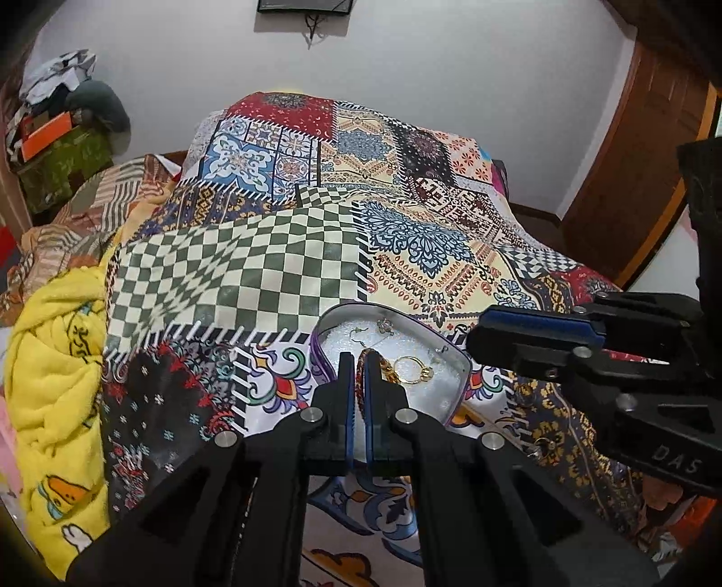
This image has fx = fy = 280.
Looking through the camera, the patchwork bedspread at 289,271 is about 19.4 cm away.
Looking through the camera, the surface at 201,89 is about 87.7 cm away.
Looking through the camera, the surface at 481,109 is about 118.4 cm away.
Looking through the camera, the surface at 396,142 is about 56.5 cm away.
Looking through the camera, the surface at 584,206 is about 151.2 cm away.
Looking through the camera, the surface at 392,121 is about 63.9 cm away.
